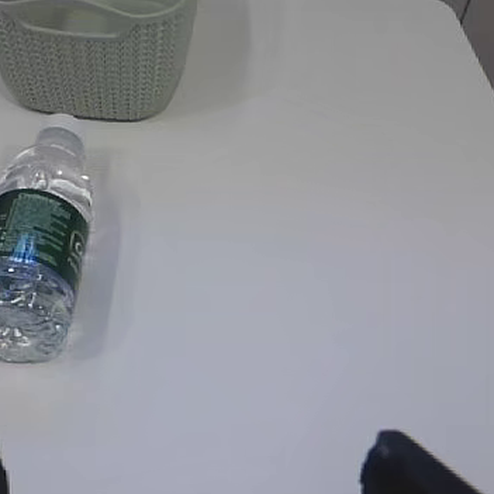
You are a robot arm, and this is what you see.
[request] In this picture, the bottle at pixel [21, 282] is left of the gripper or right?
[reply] left
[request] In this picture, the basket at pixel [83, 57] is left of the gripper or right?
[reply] left
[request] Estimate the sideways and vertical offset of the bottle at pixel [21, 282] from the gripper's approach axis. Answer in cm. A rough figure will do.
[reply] left: 8, down: 6
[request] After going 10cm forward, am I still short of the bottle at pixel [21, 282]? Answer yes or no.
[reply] yes
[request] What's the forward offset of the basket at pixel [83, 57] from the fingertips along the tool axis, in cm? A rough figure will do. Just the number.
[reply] 40
